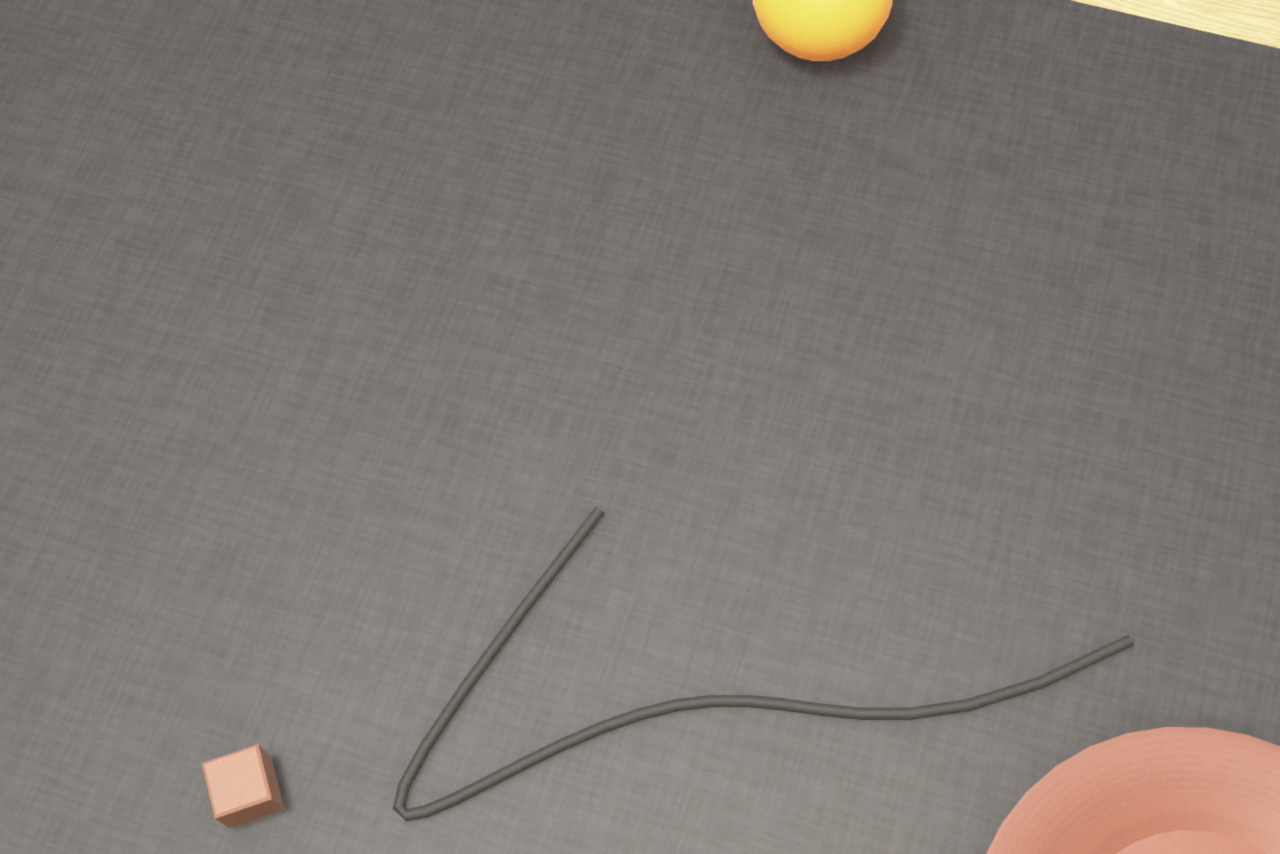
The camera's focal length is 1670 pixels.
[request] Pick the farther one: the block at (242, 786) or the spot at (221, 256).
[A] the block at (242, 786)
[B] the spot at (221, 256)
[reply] [B]
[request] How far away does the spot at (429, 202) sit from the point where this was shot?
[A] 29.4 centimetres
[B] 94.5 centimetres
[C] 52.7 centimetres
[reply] [B]
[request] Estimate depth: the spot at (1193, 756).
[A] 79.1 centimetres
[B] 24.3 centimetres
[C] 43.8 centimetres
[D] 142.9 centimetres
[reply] [A]
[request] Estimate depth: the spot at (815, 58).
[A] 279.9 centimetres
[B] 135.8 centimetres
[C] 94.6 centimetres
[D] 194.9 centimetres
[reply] [C]
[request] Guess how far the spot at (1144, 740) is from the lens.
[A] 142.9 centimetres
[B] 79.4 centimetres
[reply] [B]
